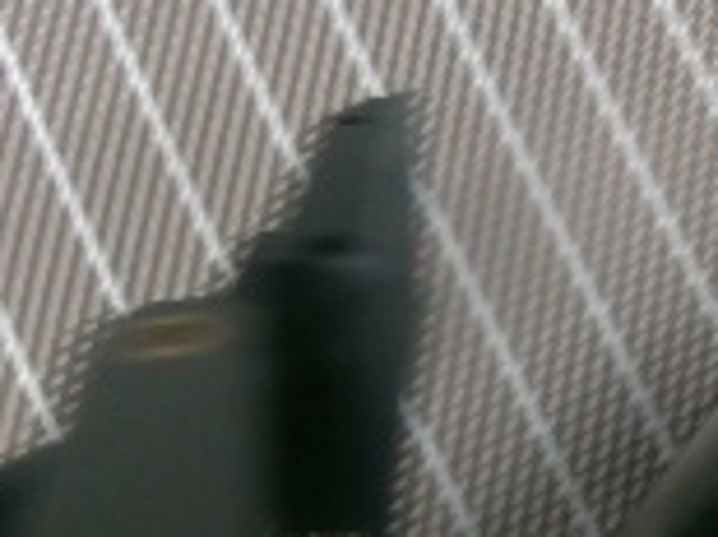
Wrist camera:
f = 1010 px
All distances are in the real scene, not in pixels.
[INFO] range the point at [535, 442] to the point at [567, 145]: 1.4 inches
[INFO] the point at [664, 53] distance to camera: 4.7 inches
[INFO] point-to-point distance the point at [553, 94]–the point at [76, 178]: 2.2 inches
[INFO] the point at [76, 178] distance from viewpoint: 4.8 inches
[INFO] distance from camera to the point at [266, 6]: 4.9 inches
[INFO] camera range to the point at [553, 94]: 4.7 inches
[INFO] camera depth of the point at [39, 30]: 4.9 inches
[INFO] Euclidean distance the point at [664, 53] to the point at [266, 6]: 1.9 inches
